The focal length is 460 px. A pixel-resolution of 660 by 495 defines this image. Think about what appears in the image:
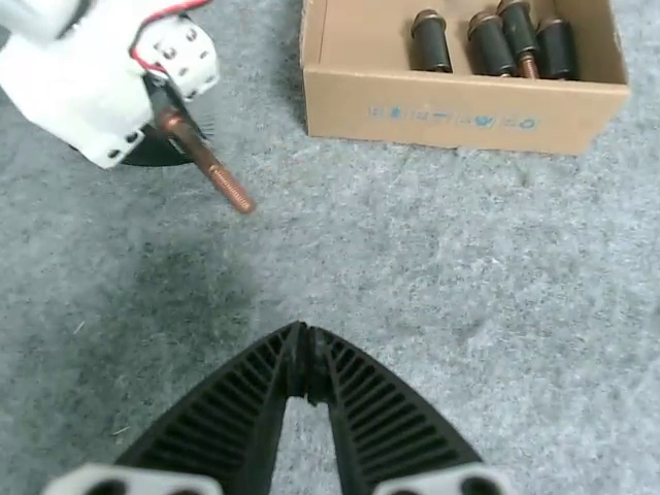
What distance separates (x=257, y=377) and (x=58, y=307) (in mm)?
163

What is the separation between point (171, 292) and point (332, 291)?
76 mm

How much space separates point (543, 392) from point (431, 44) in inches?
7.49

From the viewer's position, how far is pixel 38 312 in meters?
0.217

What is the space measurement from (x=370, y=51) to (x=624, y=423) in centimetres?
23.5

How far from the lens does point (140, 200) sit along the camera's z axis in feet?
0.791

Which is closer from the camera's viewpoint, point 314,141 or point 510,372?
point 510,372

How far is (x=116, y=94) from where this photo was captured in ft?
0.551

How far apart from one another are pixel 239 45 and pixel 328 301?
0.171m

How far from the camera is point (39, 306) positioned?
21.8 cm

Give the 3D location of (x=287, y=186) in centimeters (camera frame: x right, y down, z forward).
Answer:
(-2.9, -3.3, 24.6)

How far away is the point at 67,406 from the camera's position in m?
0.200

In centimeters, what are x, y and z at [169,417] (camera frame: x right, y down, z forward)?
(-3.2, 3.1, 8.7)

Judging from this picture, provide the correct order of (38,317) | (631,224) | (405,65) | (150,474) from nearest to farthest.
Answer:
(150,474) < (38,317) < (631,224) < (405,65)

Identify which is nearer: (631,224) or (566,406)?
(566,406)

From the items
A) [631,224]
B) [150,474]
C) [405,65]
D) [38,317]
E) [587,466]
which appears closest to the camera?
[150,474]

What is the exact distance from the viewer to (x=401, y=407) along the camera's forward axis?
0.093m

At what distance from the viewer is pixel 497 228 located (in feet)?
0.779

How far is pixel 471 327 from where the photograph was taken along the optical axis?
216mm

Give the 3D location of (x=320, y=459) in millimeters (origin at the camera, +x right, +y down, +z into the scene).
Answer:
(-9, 88, 194)

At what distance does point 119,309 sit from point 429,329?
145mm

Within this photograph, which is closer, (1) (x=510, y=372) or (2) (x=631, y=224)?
(1) (x=510, y=372)

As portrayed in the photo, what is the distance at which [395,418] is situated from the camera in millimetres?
92
